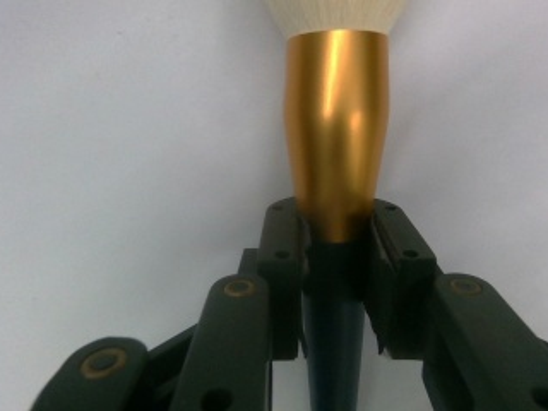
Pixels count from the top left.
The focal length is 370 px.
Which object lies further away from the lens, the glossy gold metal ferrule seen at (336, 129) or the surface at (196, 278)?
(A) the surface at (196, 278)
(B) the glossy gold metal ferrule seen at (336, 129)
(A) the surface at (196, 278)
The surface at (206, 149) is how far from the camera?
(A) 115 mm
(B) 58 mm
(A) 115 mm
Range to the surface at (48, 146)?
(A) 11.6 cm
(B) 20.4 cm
(A) 11.6 cm
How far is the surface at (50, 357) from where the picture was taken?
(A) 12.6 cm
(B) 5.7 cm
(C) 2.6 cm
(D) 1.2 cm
(A) 12.6 cm
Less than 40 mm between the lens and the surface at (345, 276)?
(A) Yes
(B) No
(B) No
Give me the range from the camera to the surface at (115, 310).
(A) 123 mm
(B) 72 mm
(A) 123 mm
